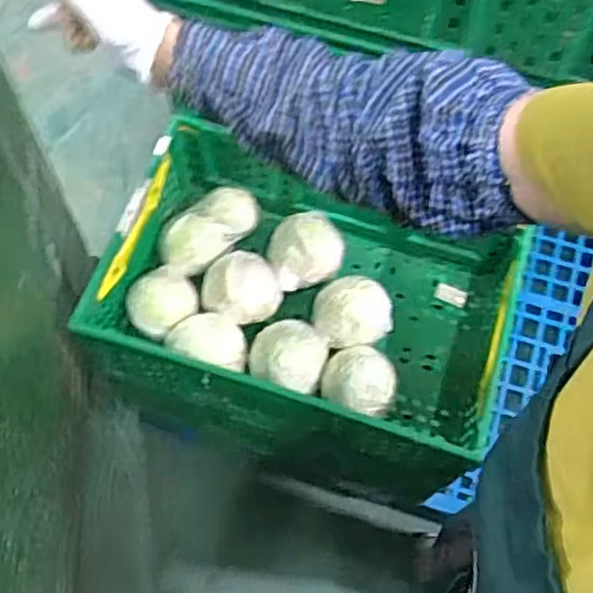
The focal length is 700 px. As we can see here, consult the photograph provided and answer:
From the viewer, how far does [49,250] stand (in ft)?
3.52

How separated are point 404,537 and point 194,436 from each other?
490 mm

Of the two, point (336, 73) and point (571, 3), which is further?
point (571, 3)

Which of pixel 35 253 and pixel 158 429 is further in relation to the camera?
pixel 158 429

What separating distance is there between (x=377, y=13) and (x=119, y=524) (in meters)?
1.05

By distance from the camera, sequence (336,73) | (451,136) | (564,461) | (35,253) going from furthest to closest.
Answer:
(35,253), (336,73), (451,136), (564,461)

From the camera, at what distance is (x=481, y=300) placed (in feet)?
4.11

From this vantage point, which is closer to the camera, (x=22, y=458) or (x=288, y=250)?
(x=22, y=458)

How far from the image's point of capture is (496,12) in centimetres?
78.0

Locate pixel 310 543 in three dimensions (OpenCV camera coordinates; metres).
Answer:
(0.029, 0.520, 1.449)

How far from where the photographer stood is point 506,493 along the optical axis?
1.116ft

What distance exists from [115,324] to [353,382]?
39.7 centimetres

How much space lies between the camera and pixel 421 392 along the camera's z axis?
3.923ft

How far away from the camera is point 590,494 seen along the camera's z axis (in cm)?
28.7

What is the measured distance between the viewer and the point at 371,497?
1.45 m

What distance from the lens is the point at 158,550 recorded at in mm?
1392

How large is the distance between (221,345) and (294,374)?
0.14 m

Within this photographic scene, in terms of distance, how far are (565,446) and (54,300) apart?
952 mm

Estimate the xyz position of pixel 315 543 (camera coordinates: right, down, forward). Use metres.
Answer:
(0.039, 0.520, 1.449)

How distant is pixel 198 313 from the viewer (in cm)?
115.8

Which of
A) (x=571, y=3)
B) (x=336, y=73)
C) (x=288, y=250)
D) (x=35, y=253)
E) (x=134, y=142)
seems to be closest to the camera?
(x=336, y=73)

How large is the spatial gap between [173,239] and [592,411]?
3.147 feet

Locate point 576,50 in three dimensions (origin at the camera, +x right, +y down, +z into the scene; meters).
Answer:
(0.315, -0.276, 0.787)
